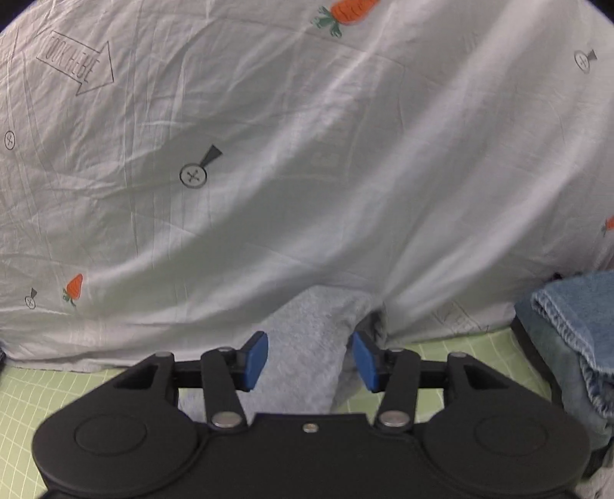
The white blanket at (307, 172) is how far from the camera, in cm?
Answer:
~26.8 centimetres
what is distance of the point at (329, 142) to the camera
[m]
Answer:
~0.251 metres
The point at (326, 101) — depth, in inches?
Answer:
~9.0 inches
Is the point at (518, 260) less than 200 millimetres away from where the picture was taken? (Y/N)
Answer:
N
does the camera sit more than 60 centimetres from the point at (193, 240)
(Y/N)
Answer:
N
